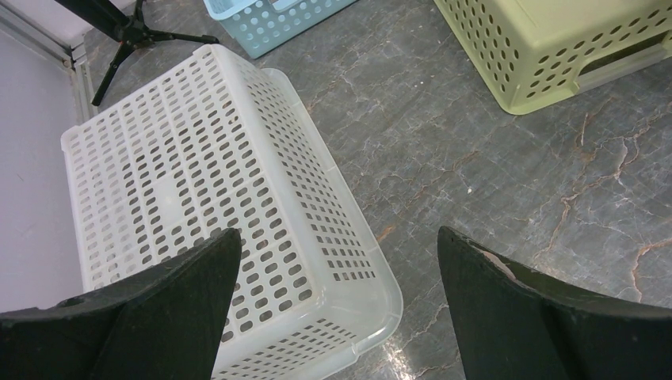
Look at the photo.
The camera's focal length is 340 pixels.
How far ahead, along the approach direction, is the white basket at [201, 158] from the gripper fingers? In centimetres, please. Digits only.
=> 12.5
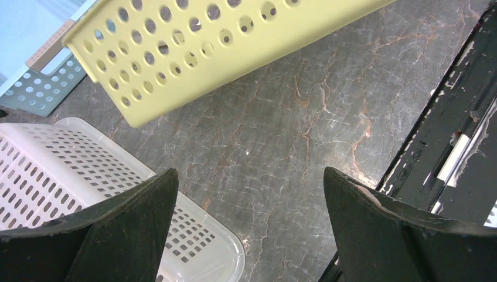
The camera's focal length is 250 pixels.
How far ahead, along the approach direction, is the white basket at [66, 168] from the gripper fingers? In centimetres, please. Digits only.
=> 6.4
